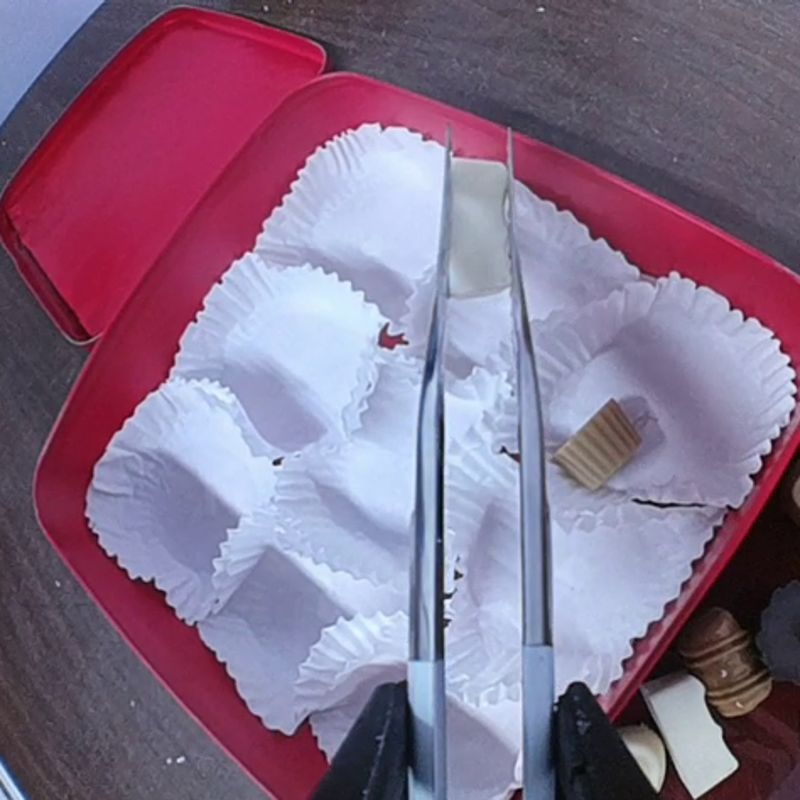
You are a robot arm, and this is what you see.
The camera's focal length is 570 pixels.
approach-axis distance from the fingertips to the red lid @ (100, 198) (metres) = 0.217
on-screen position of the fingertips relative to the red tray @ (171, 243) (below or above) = below
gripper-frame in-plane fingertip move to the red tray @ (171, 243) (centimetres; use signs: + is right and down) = -9.9, -6.8
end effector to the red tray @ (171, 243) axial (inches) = 4.1
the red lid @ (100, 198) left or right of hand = left
